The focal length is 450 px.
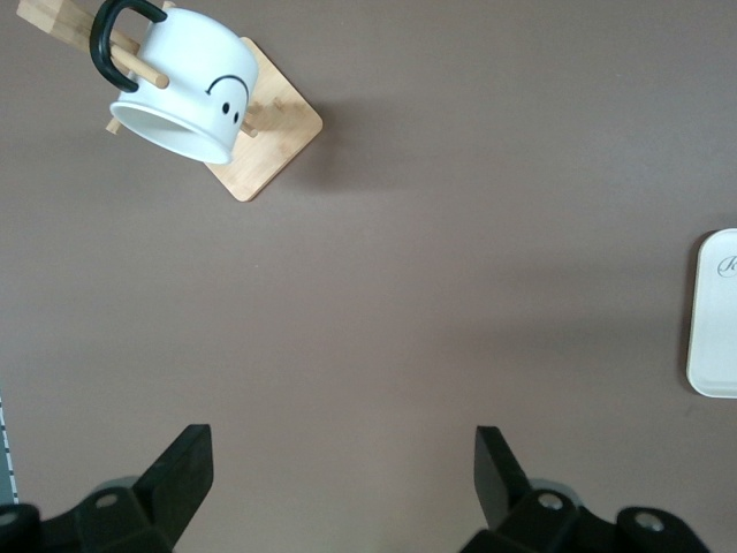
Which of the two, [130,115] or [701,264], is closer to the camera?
[130,115]

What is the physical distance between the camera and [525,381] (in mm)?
616

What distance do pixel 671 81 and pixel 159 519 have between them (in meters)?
0.678

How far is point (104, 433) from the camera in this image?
0.700 meters

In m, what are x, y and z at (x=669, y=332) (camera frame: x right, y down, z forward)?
(0.393, 0.068, 0.585)

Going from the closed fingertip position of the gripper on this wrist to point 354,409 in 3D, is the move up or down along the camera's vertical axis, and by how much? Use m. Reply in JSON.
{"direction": "down", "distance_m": 0.124}

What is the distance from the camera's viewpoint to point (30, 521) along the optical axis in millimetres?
100

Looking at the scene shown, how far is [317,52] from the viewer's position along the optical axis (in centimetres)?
58.7

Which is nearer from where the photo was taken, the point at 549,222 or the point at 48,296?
the point at 549,222

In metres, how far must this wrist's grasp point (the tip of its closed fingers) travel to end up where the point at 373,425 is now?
0.506

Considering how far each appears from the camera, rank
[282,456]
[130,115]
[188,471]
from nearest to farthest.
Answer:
[188,471], [130,115], [282,456]

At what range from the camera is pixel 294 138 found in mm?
596

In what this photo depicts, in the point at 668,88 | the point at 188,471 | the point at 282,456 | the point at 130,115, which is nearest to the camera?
the point at 188,471

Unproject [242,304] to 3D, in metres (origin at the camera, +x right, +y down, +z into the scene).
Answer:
(-0.188, 0.034, 0.646)

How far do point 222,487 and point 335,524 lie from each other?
7.25 inches

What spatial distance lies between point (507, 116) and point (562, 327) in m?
0.288

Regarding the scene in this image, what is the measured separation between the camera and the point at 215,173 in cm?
61.3

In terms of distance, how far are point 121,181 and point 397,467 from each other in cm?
57.8

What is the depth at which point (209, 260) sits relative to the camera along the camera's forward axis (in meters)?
0.643

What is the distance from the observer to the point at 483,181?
58.6 cm

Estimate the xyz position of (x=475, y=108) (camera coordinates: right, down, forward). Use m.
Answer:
(0.133, -0.223, 0.575)

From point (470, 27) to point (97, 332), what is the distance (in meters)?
0.687

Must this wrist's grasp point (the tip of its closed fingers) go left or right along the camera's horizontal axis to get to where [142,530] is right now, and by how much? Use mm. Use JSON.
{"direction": "left", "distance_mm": 37}

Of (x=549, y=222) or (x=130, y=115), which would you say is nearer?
(x=130, y=115)

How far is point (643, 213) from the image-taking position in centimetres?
56.9

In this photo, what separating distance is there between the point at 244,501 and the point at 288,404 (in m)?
0.179

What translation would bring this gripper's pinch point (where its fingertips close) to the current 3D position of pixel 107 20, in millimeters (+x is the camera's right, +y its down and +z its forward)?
(-164, -234, 126)
